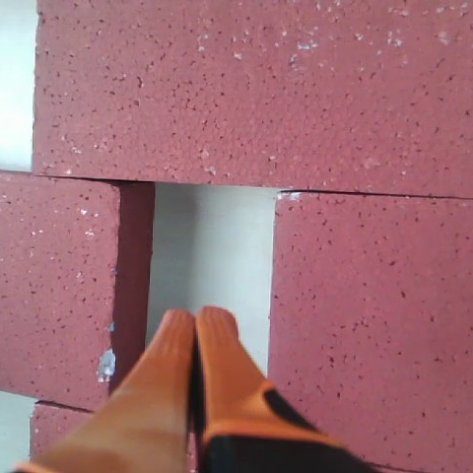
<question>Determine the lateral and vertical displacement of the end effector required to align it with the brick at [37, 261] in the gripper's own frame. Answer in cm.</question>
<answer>left: 8.4, then down: 4.2</answer>
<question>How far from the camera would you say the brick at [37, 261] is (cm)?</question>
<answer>26.0</answer>
